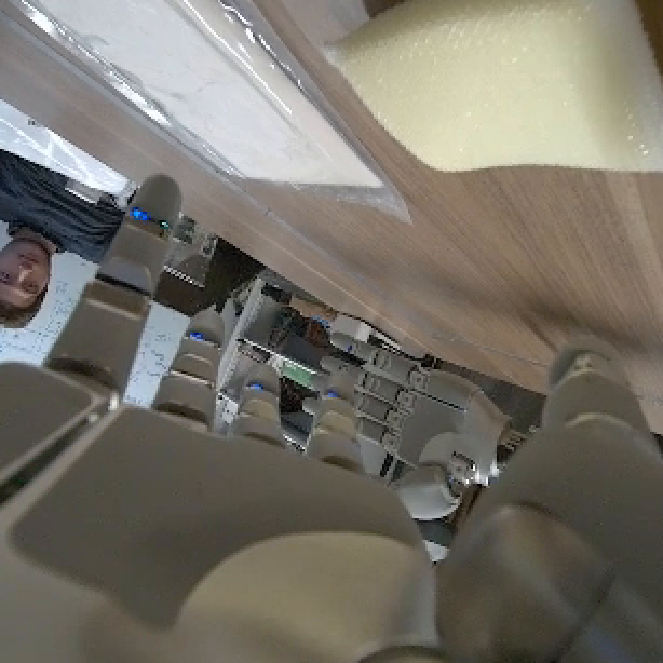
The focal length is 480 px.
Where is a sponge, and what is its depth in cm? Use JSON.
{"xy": [523, 70], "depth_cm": 13.8}
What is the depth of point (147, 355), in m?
2.223
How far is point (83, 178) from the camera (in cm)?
79.3
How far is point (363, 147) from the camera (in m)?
0.274
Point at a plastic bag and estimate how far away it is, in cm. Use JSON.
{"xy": [156, 35], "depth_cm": 25.1}
